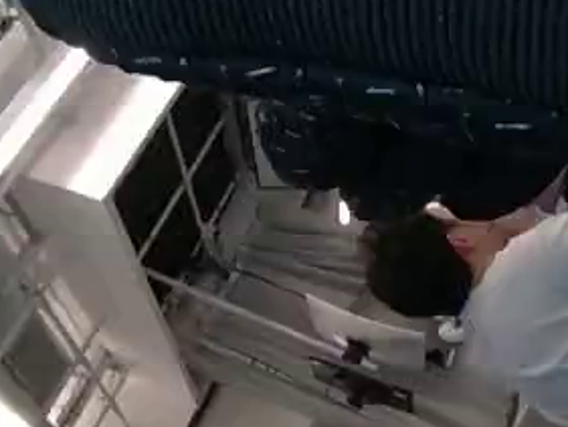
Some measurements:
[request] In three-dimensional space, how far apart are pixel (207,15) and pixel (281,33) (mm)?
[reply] Roughly 9 mm.
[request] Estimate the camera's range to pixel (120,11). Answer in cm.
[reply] Roughly 9.6 cm.
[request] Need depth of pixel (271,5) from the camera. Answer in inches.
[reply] Roughly 3.5 in.
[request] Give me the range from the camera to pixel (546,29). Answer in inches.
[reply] Roughly 3.0 in.
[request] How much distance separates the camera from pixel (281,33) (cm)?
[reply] Roughly 8.9 cm.
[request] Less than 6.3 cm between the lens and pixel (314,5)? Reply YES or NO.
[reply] NO.
